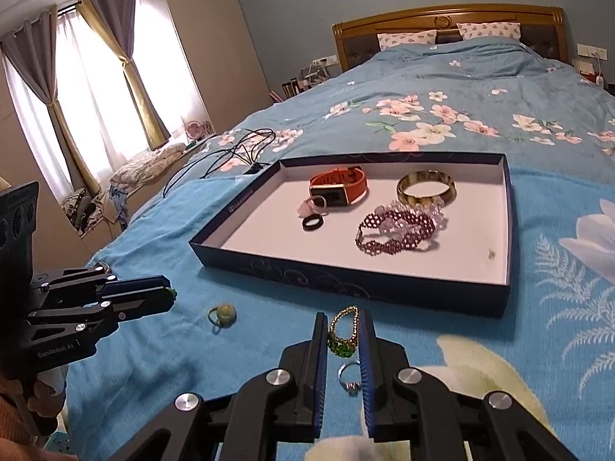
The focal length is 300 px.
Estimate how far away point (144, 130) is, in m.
2.027
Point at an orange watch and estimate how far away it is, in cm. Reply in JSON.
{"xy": [343, 185], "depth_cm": 30.2}
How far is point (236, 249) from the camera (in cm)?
31.1
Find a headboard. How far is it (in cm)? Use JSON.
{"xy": [358, 38], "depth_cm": 190.1}
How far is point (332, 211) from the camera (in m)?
0.315
